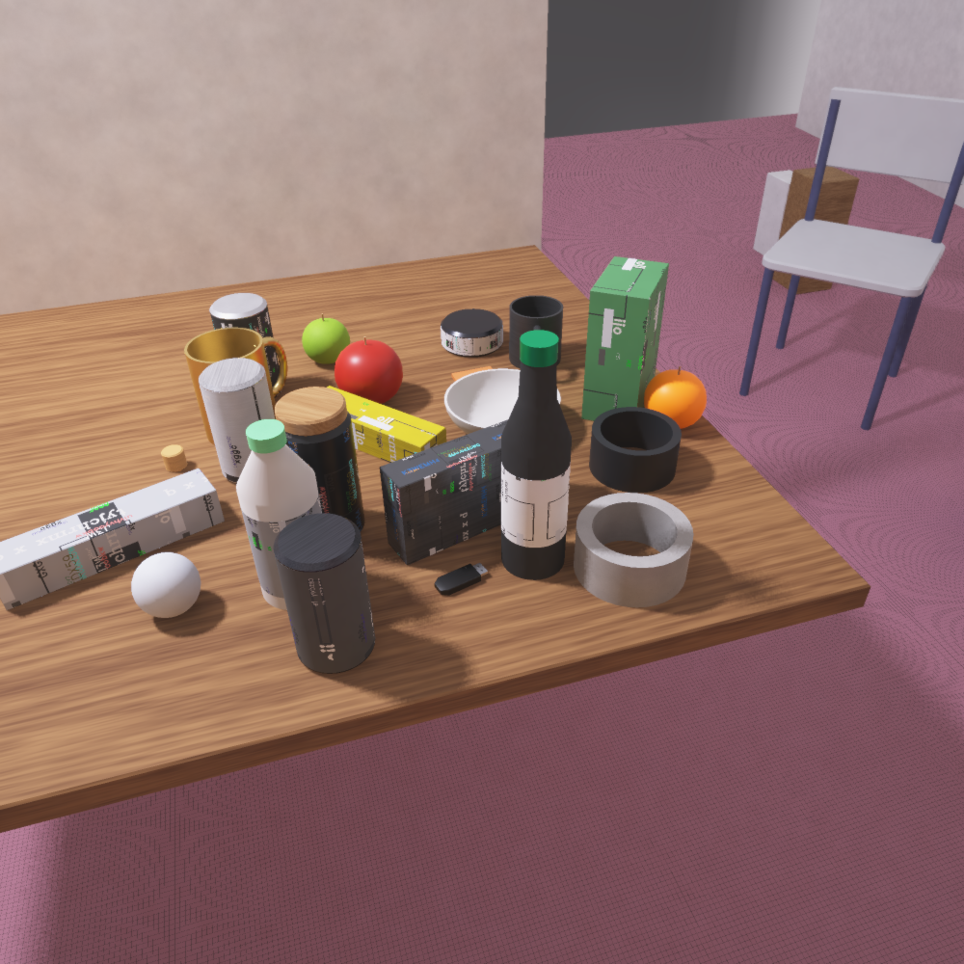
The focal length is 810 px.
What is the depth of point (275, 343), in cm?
94.5
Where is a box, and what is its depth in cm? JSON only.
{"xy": [623, 334], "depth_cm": 88.1}
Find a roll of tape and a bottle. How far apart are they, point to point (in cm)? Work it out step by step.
Roll of tape: pixel (634, 464), depth ≈ 82.7 cm
Bottle: pixel (535, 466), depth ≈ 66.9 cm
Gap across the image ≈ 11.2 cm
Depth gap = 82.7 - 66.9 = 15.8 cm
Straight-line distance = sqrt(gap across the image^2 + depth gap^2) = sqrt(11.2^2 + 15.8^2) = 19.4 cm
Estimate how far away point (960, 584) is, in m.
1.932
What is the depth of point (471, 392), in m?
0.974
